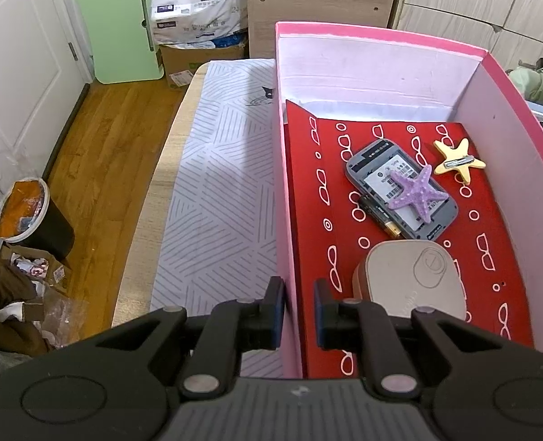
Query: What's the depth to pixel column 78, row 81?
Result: That's 138.4 centimetres.
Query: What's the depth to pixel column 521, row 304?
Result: That's 21.6 centimetres.
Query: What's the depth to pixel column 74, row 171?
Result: That's 123.7 centimetres.
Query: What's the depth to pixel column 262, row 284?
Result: That's 25.1 centimetres.
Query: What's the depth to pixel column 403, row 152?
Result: That's 28.6 centimetres.
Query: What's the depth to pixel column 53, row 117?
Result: That's 121.8 centimetres.
